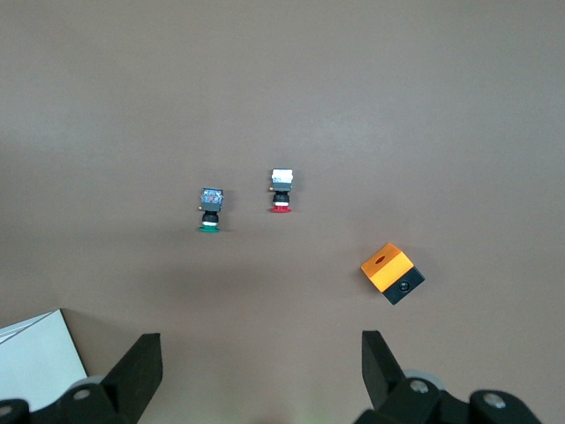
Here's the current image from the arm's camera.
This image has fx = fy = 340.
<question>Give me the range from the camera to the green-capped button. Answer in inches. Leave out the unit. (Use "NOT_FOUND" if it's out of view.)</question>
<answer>24.0</answer>
